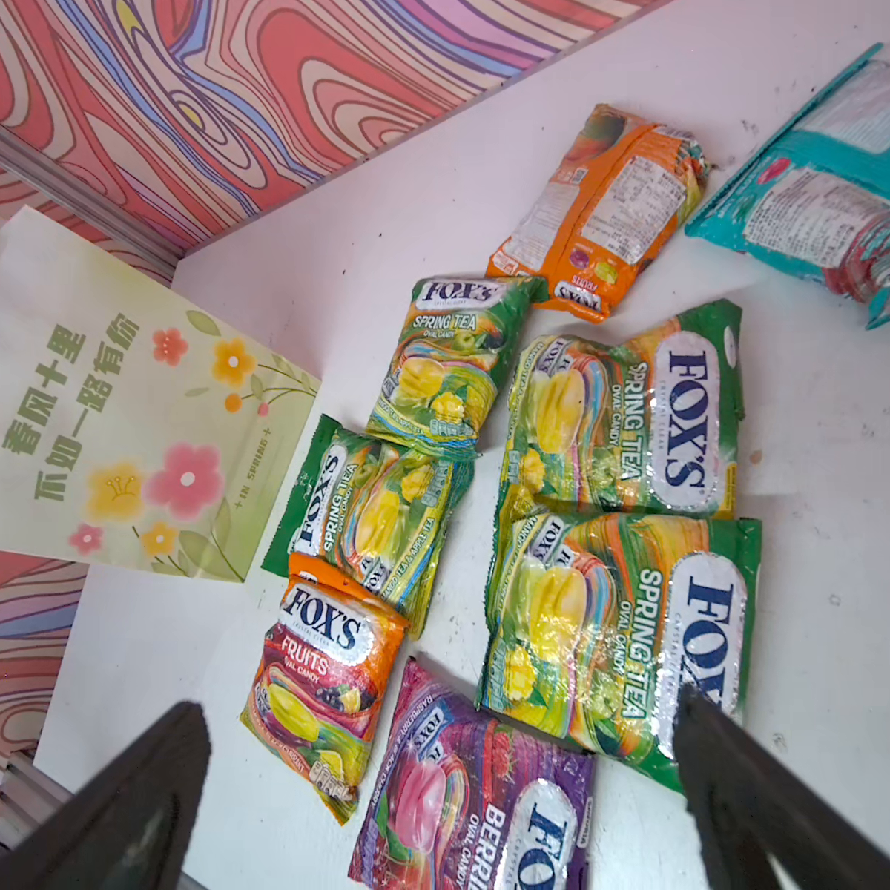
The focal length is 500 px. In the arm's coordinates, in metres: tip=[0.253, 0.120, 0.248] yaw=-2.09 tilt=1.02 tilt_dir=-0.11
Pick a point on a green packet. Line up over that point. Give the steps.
Green packet: pixel (627, 591)
Going straight down, the gripper lands at: (652, 699)
Error right in the picture: about -0.003 m
Error up in the picture: about 0.050 m
Picture right, in the arm's axes = (cos(yaw), sin(yaw)) = (cos(-2.09), sin(-2.09)) = (-0.496, -0.868)
Picture up, in the arm's axes = (-sin(yaw), cos(yaw)) = (0.868, -0.496)
Move = error right * picture right + error up * picture up = -0.003 * (-0.496, -0.868) + 0.050 * (0.868, -0.496) = (0.045, -0.022) m
Goal = tip + move = (0.253, 0.120) + (0.045, -0.022) = (0.298, 0.098) m
Distance to move = sqrt(0.045^2 + (-0.022)^2) = 0.050 m
Lined up already (within 0.02 m)? 0.050 >= 0.02, so no
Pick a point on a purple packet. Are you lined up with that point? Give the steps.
Purple packet: pixel (478, 811)
Going straight down, the gripper lands at: (652, 699)
Error right in the picture: about -0.102 m
Error up in the picture: about -0.054 m
Picture right, in the arm's axes = (cos(yaw), sin(yaw)) = (cos(-2.09), sin(-2.09)) = (-0.496, -0.868)
Picture up, in the arm's axes = (-sin(yaw), cos(yaw)) = (0.868, -0.496)
Move = error right * picture right + error up * picture up = -0.102 * (-0.496, -0.868) + (-0.054) * (0.868, -0.496) = (0.004, 0.115) m
Goal = tip + move = (0.253, 0.120) + (0.004, 0.115) = (0.257, 0.235) m
Distance to move = sqrt(0.004^2 + 0.115^2) = 0.115 m
Lined up (within 0.02 m)? 0.115 >= 0.02, so no
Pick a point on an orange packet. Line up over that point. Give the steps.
Orange packet: pixel (621, 193)
Going straight down, the gripper lands at: (652, 699)
Error right in the picture: about 0.039 m (measured parallel to the ground, though from here the point appears left of the landing spot)
Error up in the picture: about 0.297 m
Picture right, in the arm's axes = (cos(yaw), sin(yaw)) = (cos(-2.09), sin(-2.09)) = (-0.496, -0.868)
Picture up, in the arm's axes = (-sin(yaw), cos(yaw)) = (0.868, -0.496)
Move = error right * picture right + error up * picture up = 0.039 * (-0.496, -0.868) + 0.297 * (0.868, -0.496) = (0.238, -0.181) m
Goal = tip + move = (0.253, 0.120) + (0.238, -0.181) = (0.491, -0.061) m
Distance to move = sqrt(0.238^2 + (-0.181)^2) = 0.299 m
Lined up already (within 0.02 m)? 0.299 >= 0.02, so no
